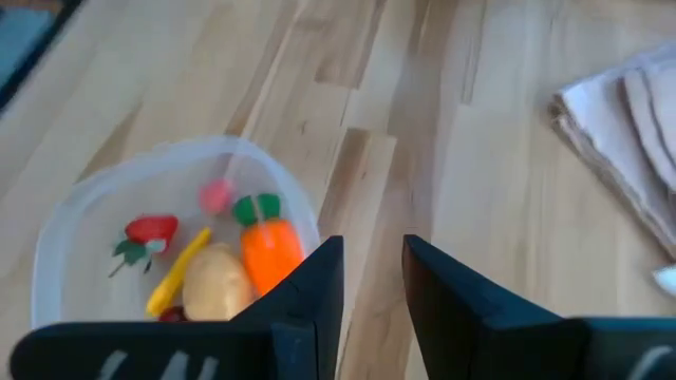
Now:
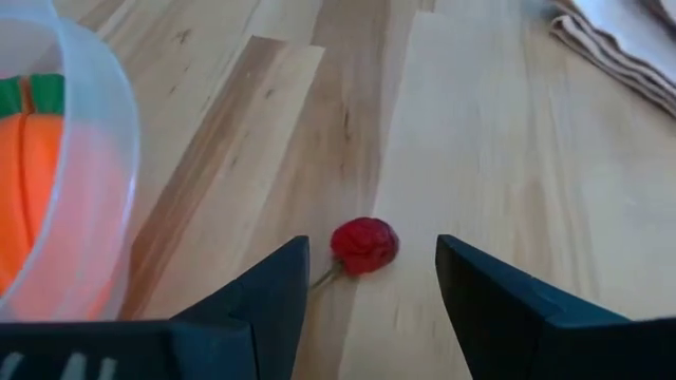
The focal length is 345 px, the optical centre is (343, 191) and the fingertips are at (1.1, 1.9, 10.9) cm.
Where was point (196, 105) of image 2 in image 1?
[320, 184]
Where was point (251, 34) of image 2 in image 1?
[347, 125]
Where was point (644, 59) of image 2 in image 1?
[610, 158]
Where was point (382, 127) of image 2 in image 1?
[434, 203]
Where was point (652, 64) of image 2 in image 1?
[614, 162]
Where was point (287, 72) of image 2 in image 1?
[373, 158]
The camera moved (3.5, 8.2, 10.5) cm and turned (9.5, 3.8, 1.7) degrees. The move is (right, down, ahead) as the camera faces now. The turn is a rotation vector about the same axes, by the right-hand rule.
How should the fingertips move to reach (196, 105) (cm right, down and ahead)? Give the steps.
Match in image 1: (320, 184)
Lens distortion: small
With the camera's turn undone = (320, 184) rotated by (-9.5, -3.8, -1.7) degrees = (297, 243)
Shift in y = 243 - 105 = 138 px
Pixels from centre = 243 - 191 = 52 px
Depth = (focal length * move down - pixels from centre * move ahead) / shift = (345 * 8.2 - 52 * 10.5) / 138 = (2829 - 546) / 138 = 2283 / 138 = 16.5 cm
Right of the camera = (x - centre x) * depth / focal length = (196 - 343) * 16.5 / 345 = -7.0 cm
Down from the camera = (y - centre y) * depth / focal length = (105 - 191) * 16.5 / 345 = -4.1 cm
Offset = (right, down, depth) - fingertips = (-7.0, -4.1, 16.5) - (1.1, 1.9, 10.9) = (-8.1, -6.0, 5.6) cm
Between the fingers? no
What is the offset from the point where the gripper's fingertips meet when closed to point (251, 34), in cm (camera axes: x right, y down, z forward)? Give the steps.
Match in image 1: (347, 125)
Lens distortion: small
With the camera's turn undone = (347, 125) rotated by (-9.5, -3.8, -1.7) degrees = (323, 183)
Shift in y = 183 - 34 = 149 px
Pixels from centre = 183 - 191 = -8 px
Depth = (focal length * move down - pixels from centre * move ahead) / shift = (345 * 8.2 - (-8) * 10.5) / 149 = (2829 - (-84)) / 149 = 2913 / 149 = 19.6 cm
Right of the camera ~ -5.3 cm
Down from the camera ~ -9.0 cm
Offset = (right, down, depth) - fingertips = (-5.3, -9.0, 19.6) - (1.1, 1.9, 10.9) = (-6.4, -10.9, 8.7) cm
Between the fingers? no
